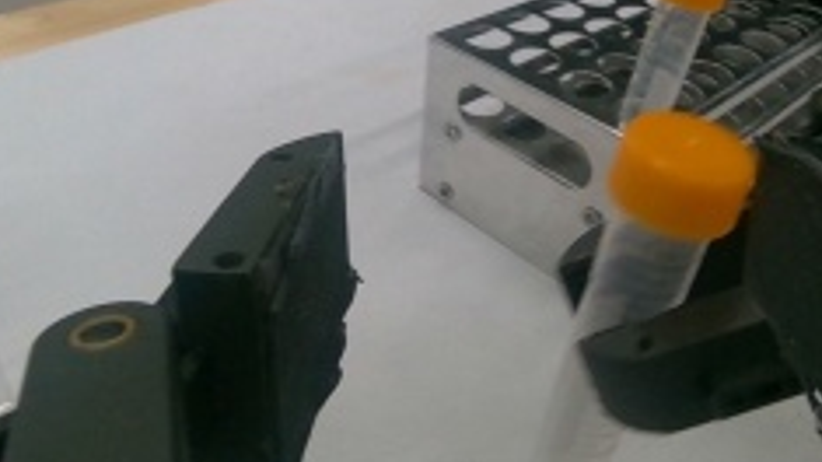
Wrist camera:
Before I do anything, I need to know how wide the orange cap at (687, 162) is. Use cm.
about 1.9 centimeters

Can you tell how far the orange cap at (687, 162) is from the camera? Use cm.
about 11.0 centimeters

